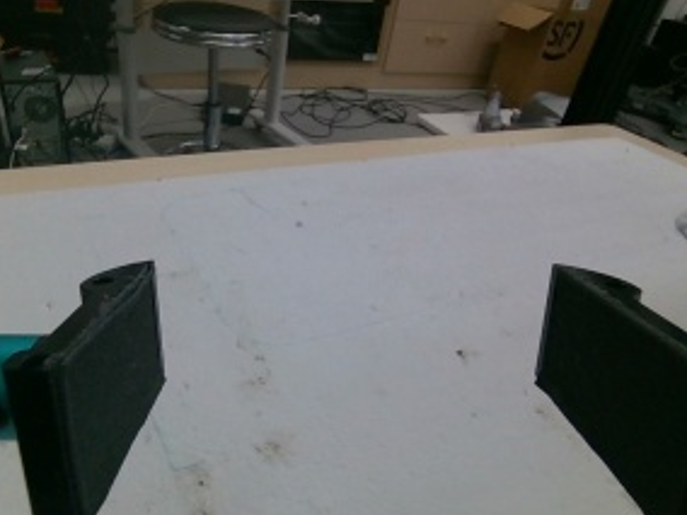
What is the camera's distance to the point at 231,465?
0.220 m

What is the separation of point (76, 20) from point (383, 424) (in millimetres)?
2670

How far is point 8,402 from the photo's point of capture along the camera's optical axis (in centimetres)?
6.2

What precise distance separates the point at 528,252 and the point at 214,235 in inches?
9.51

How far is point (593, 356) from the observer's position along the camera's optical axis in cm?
8.7

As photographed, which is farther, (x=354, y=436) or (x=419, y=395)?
(x=419, y=395)

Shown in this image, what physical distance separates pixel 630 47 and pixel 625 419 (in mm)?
1881

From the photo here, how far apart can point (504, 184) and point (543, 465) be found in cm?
32.9

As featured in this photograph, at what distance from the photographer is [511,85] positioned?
305.8 cm

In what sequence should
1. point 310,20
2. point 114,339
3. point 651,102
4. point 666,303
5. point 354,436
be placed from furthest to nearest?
point 651,102 → point 310,20 → point 666,303 → point 354,436 → point 114,339

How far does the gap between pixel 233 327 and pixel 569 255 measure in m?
0.280

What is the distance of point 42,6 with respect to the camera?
224.8cm

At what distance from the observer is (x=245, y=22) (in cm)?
141.0

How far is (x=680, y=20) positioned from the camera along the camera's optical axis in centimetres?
350.3

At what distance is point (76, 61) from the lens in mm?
2388

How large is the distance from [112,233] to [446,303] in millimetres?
229

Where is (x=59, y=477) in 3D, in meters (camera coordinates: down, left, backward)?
(0.028, 0.036, -0.063)

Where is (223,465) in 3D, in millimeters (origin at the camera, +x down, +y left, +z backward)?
(89, 51, -219)

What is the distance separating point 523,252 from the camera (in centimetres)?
42.0

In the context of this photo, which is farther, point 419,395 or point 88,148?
point 88,148

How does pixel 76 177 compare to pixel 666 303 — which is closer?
pixel 666 303

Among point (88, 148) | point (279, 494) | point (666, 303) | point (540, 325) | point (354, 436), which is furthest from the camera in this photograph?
point (88, 148)

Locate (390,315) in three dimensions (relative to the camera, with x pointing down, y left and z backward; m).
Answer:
(0.036, -0.028, -0.326)
